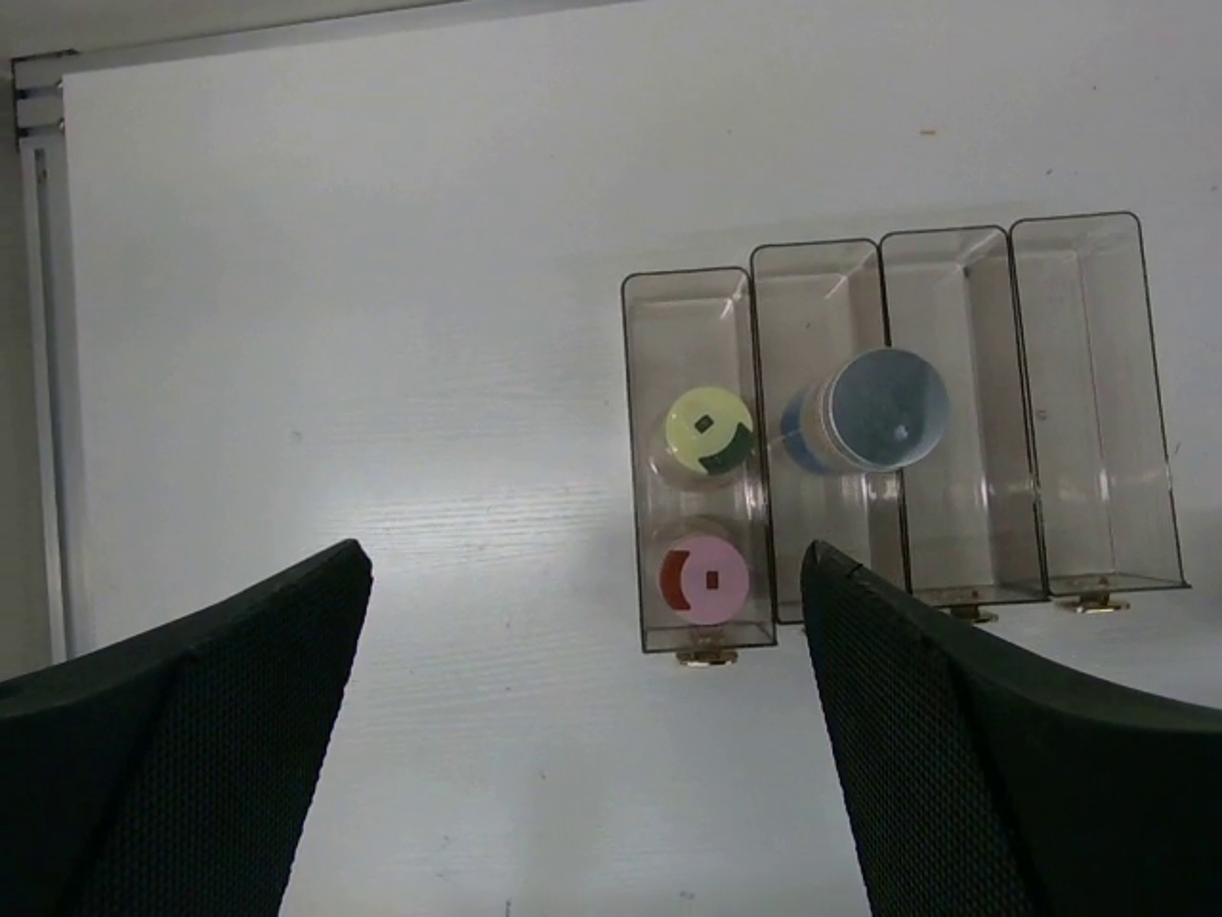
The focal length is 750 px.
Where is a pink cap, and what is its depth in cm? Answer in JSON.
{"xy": [701, 577], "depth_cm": 39.2}
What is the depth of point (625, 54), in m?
0.53
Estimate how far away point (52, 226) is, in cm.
55.3
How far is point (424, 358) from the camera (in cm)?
51.9
